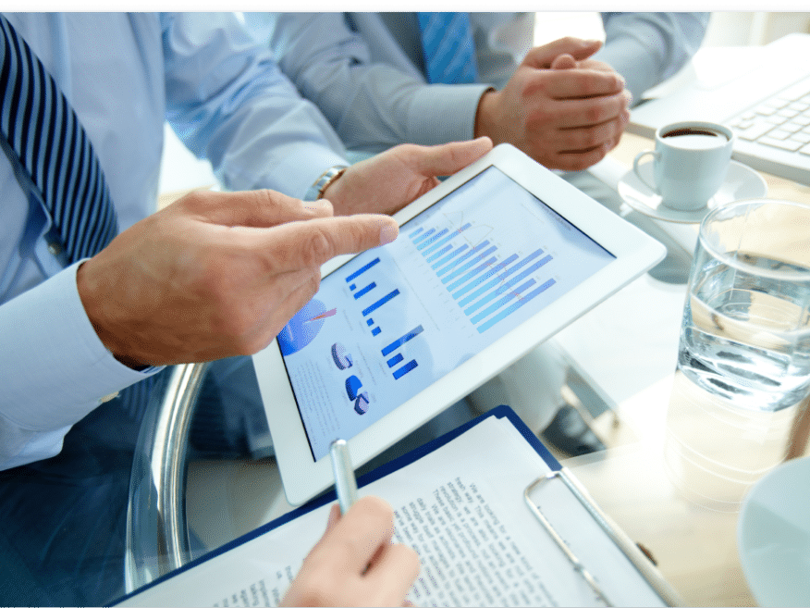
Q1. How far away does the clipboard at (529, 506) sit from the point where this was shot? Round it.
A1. Measured from the camera, the clipboard at (529, 506) is 30 centimetres away.

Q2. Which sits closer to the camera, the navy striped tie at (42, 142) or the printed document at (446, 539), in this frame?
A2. Between the navy striped tie at (42, 142) and the printed document at (446, 539), the one closer to the camera is the printed document.

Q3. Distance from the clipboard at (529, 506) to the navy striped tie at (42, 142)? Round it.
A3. The clipboard at (529, 506) lies at a distance from the navy striped tie at (42, 142) of about 41 centimetres.

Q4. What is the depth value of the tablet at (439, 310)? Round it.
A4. The tablet at (439, 310) sits 37 centimetres from the camera.

